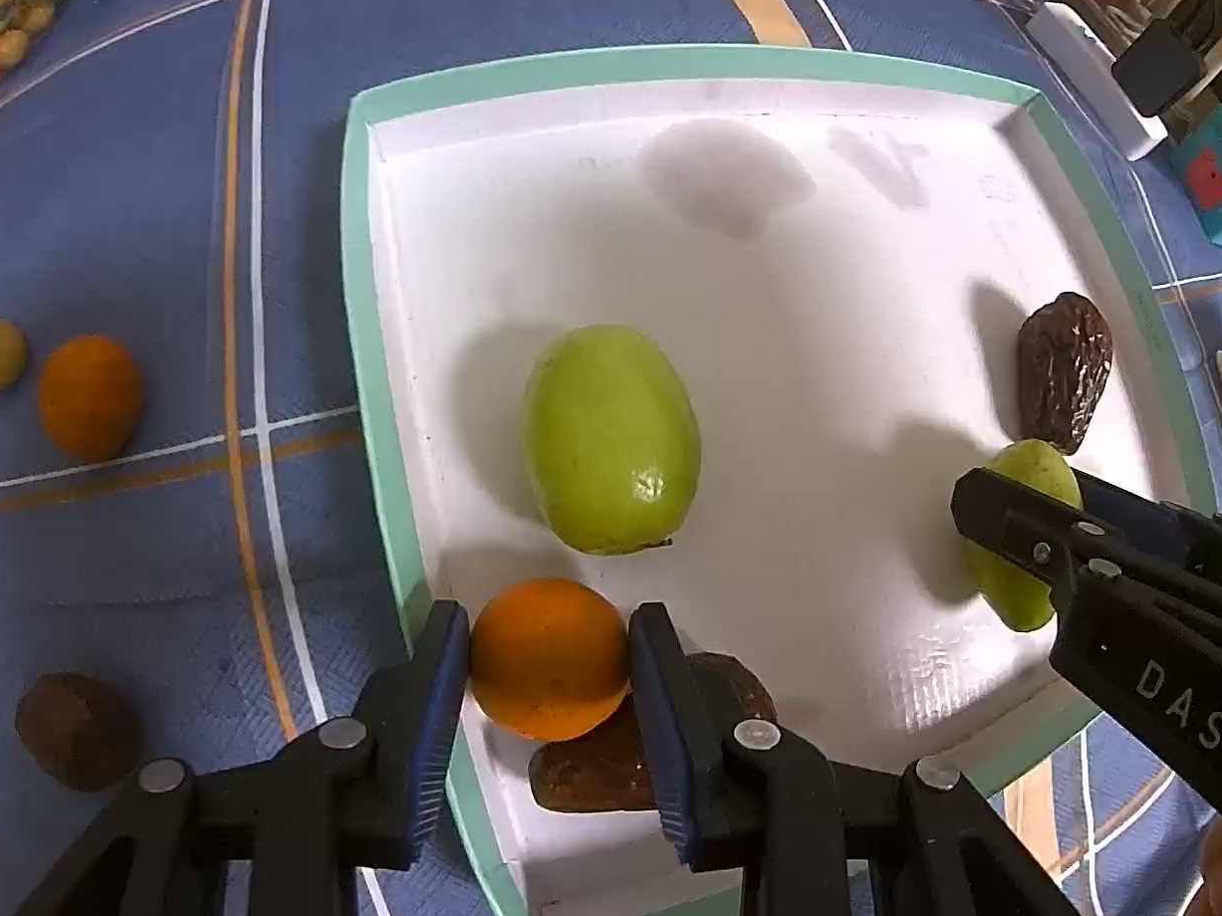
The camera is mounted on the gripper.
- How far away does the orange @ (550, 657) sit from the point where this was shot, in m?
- 0.112 m
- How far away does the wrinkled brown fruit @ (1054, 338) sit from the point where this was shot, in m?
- 0.144 m
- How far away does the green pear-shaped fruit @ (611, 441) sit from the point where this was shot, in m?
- 0.120 m
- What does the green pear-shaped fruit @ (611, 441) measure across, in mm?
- 37 mm
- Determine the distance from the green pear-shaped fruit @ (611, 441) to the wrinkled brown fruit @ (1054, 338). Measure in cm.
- 15.9 cm
